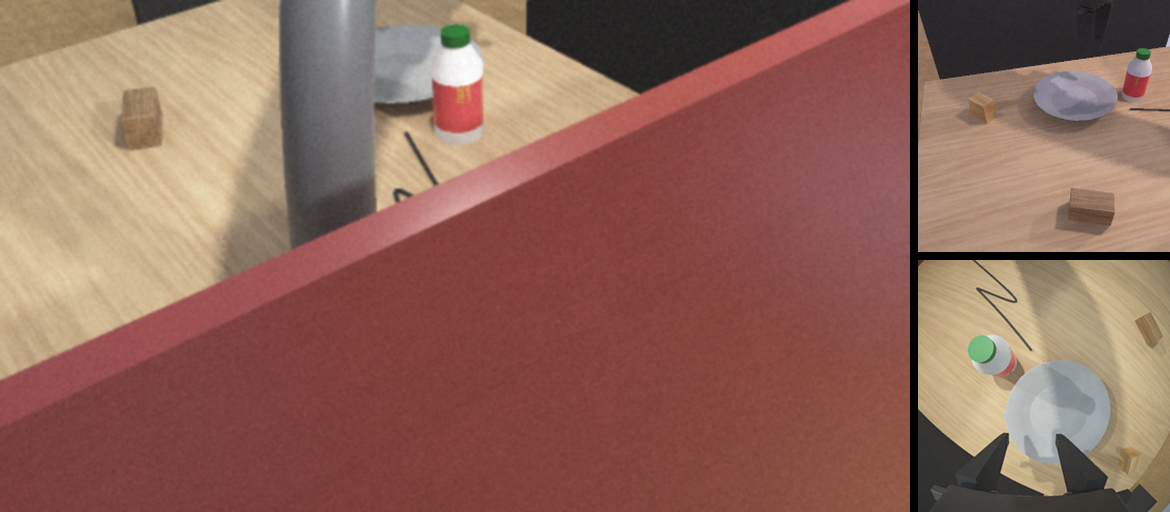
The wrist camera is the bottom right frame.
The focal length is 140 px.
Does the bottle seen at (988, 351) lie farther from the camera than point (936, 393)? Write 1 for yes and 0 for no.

0

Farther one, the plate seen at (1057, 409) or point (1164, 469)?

point (1164, 469)

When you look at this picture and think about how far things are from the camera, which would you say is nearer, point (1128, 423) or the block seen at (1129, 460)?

block seen at (1129, 460)

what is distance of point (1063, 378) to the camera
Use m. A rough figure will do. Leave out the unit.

0.26

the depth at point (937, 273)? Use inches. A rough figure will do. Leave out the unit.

9

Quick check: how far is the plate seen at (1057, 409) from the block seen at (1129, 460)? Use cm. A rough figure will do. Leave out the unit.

21

